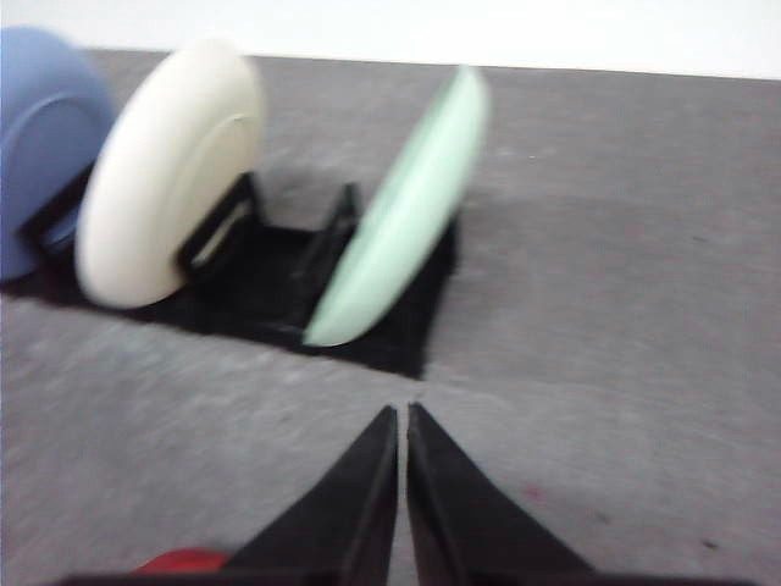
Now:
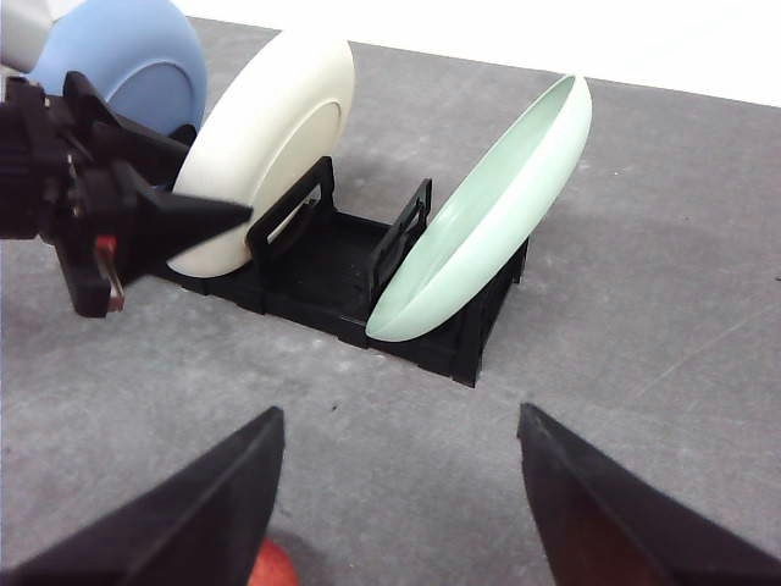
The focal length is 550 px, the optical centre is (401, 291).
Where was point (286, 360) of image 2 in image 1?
[233, 379]
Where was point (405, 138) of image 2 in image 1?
[333, 144]
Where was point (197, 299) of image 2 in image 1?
[138, 328]
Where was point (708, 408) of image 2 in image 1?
[642, 369]
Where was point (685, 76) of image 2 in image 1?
[594, 55]
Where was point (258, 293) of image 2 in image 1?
[197, 316]
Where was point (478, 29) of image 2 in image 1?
[393, 30]
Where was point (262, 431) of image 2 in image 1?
on the gripper
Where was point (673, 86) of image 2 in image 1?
[584, 66]
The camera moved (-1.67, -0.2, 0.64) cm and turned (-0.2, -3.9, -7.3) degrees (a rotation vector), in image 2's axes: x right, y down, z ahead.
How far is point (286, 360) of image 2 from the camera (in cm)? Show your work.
Match in image 1: (233, 379)
Lens distortion: small
With the camera's turn undone = (233, 379) rotated by (0.2, 3.9, 7.3) degrees = (264, 356)
Disparity in x = 264 − 286 = -22 px
Pixels from centre = 264 − 401 = -137 px
Depth = (focal length × move right − pixels from centre × move ahead) / disparity = (550 × (-1.67) − (-137) × 0.64) / (-22) = (-918.5 − (-87.68)) / (-22) = -830.82 / (-22) = 37.8 cm
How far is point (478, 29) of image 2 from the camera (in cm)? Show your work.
Match in image 1: (393, 30)
Lens distortion: small
With the camera's turn undone = (393, 30) rotated by (0.2, 3.9, 7.3) degrees = (464, 30)
Disparity in x = 464 − 478 = -14 px
Pixels from centre = 464 − 401 = 63 px
Depth = (focal length × move right − pixels from centre × move ahead) / disparity = (550 × (-1.67) − 63 × 0.64) / (-14) = (-918.5 − 40.32) / (-14) = -958.82 / (-14) = 68.5 cm
